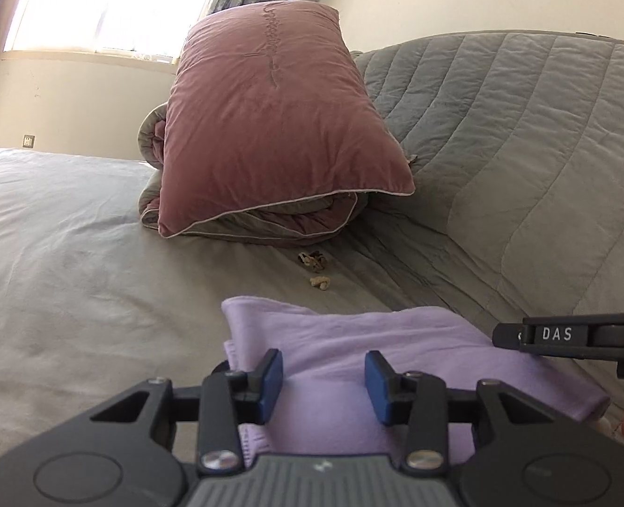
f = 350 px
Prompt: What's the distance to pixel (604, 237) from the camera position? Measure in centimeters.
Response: Its depth is about 33.2 cm.

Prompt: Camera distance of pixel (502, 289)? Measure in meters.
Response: That's 0.460 m.

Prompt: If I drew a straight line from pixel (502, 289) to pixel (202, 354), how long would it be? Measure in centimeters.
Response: Roughly 41.8 cm.

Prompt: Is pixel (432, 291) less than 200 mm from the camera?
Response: No

